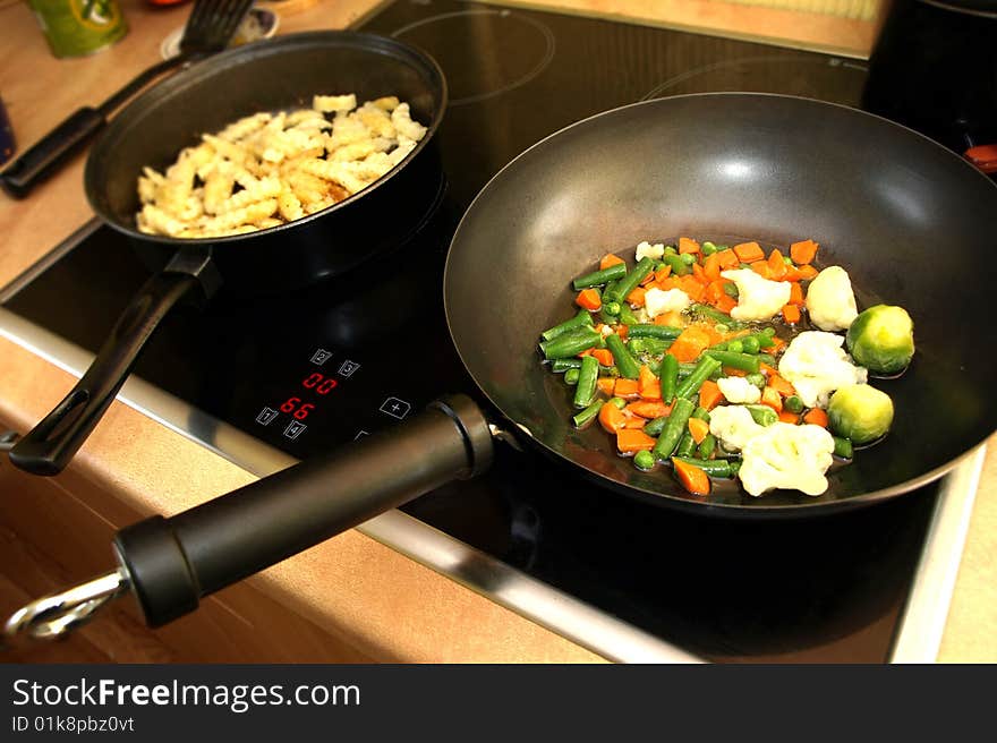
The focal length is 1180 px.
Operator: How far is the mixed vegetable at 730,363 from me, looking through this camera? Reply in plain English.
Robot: The distance from the camera to the mixed vegetable at 730,363 is 61.8 centimetres.
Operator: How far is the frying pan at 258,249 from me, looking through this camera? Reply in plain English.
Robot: The distance from the camera to the frying pan at 258,249 is 65.7 centimetres.
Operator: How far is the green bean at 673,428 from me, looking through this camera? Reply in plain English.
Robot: The distance from the camera to the green bean at 673,428 is 58.4 centimetres.
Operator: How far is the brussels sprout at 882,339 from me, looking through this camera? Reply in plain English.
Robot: The distance from the camera to the brussels sprout at 882,339 is 58.1 centimetres.
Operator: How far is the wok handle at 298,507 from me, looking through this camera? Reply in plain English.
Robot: The distance from the camera to the wok handle at 298,507 is 48.0 centimetres.
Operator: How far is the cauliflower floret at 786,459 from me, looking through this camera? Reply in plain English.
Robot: The distance from the camera to the cauliflower floret at 786,459 is 54.3 centimetres.
